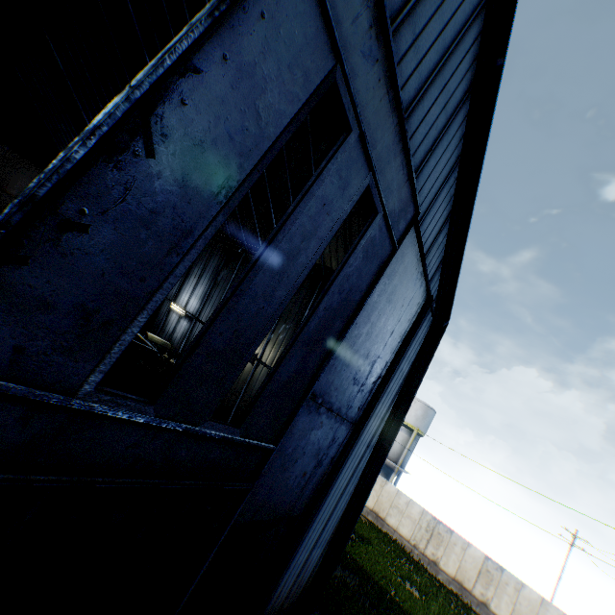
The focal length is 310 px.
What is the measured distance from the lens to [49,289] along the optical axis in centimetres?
224

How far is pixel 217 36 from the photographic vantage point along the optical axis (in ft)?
8.21

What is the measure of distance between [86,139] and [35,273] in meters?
0.98

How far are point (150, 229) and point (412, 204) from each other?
17.0 ft

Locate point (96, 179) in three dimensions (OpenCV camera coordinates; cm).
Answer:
(-153, -93, 222)

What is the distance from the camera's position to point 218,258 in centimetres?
1897

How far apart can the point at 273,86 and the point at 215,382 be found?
3.30 meters

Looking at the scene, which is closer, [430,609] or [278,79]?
[278,79]

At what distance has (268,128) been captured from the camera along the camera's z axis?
3.14 m

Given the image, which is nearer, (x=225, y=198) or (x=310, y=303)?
(x=225, y=198)

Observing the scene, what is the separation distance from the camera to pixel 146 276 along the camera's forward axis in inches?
107

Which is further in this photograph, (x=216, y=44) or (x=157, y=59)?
(x=216, y=44)

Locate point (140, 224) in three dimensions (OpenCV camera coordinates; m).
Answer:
(-1.38, -0.69, 2.55)

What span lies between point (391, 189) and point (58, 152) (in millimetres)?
42964

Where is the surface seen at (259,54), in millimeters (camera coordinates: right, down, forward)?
(-435, -2318, 2814)

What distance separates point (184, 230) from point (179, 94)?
1060 millimetres

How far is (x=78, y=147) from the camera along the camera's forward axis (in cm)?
204

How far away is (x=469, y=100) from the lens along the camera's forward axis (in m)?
6.93

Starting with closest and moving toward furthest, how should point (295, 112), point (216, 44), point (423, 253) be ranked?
point (216, 44)
point (295, 112)
point (423, 253)

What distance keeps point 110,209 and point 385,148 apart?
161 inches

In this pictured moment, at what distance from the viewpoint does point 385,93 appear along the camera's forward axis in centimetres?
436

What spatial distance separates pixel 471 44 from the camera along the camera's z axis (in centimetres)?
612

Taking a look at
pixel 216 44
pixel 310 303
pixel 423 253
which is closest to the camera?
pixel 216 44
